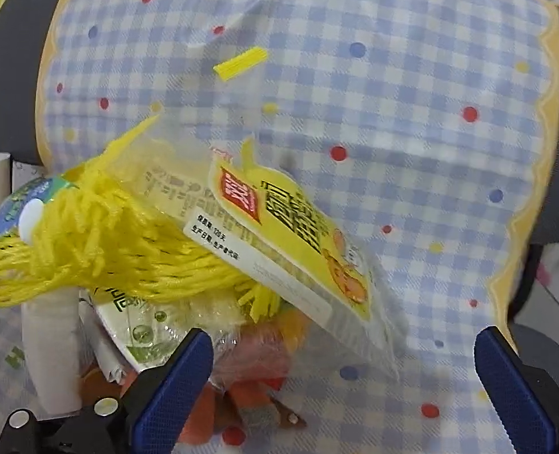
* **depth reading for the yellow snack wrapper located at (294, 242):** 17 cm
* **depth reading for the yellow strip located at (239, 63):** 30 cm
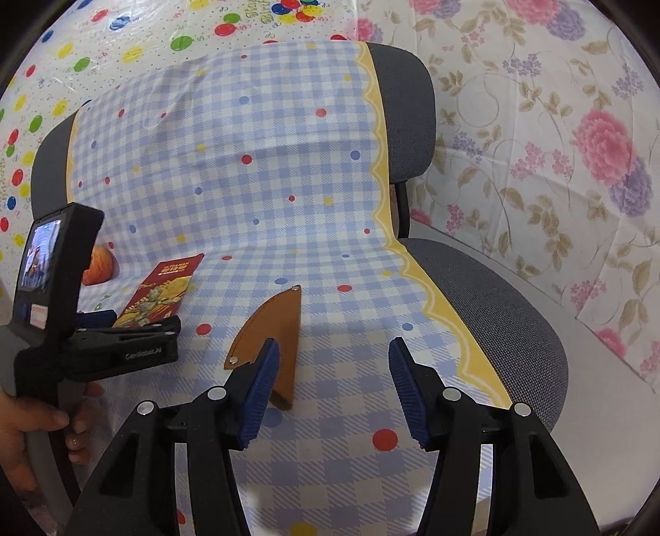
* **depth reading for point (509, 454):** 5 cm
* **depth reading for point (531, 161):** 29 cm
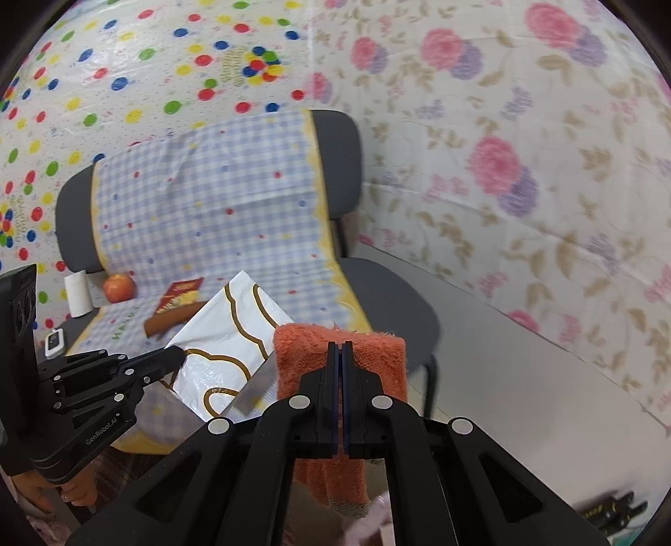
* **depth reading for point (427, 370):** 34 cm
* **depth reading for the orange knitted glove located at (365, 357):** 13 cm
